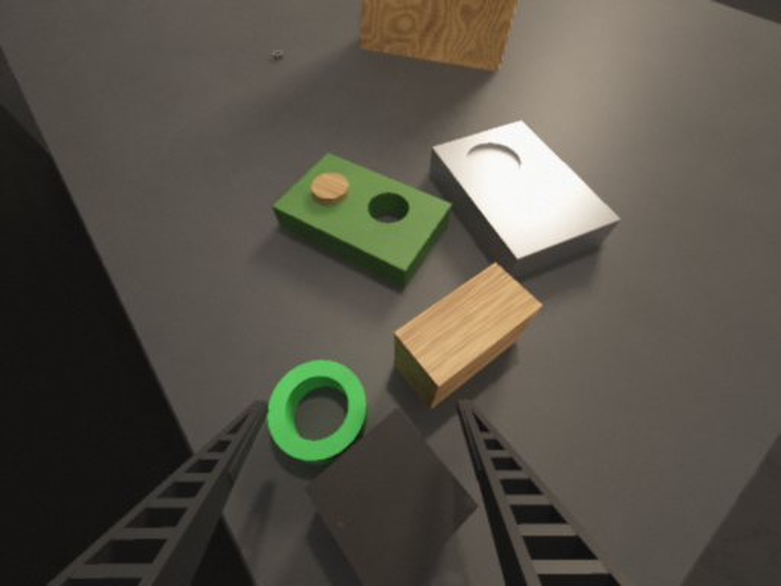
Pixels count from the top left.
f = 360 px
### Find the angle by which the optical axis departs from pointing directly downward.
31°

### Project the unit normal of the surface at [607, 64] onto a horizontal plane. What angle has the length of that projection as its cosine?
90°

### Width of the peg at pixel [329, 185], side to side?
1 inch

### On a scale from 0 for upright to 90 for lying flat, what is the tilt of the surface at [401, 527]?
90°

